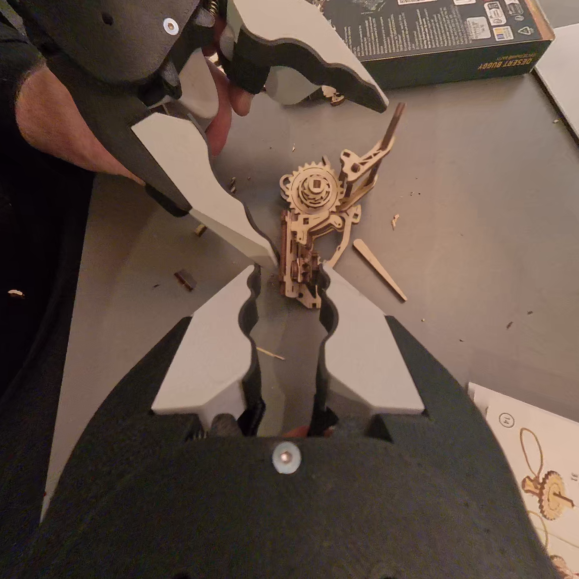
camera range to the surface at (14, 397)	16 centimeters.
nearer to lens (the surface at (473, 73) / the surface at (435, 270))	The surface at (435, 270).
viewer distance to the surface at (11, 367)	17 centimeters.
